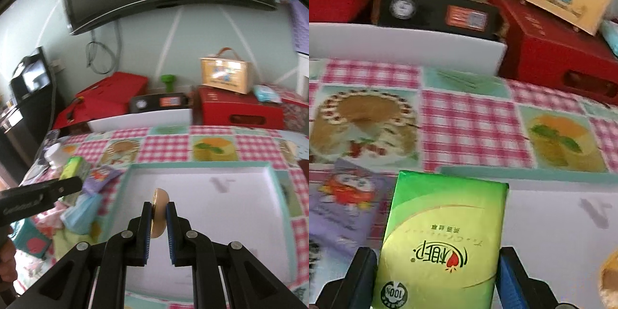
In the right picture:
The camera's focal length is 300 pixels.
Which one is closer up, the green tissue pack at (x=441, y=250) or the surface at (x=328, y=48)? The green tissue pack at (x=441, y=250)
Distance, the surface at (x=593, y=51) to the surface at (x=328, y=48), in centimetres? 46.8 centimetres
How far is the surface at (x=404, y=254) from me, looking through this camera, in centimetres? 10.9 centimetres
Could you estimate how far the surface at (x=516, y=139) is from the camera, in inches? 13.8 inches
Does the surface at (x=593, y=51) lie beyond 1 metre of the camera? No
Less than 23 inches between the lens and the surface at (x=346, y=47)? Yes
